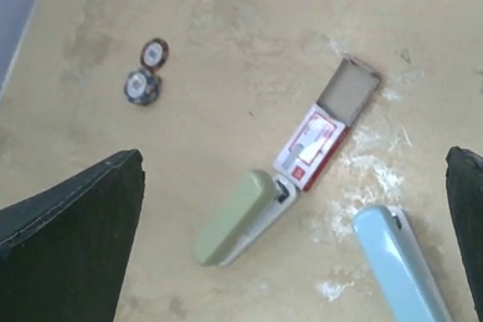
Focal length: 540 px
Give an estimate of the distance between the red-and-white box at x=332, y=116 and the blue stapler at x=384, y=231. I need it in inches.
5.0 in
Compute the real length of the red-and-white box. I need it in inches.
4.7 in
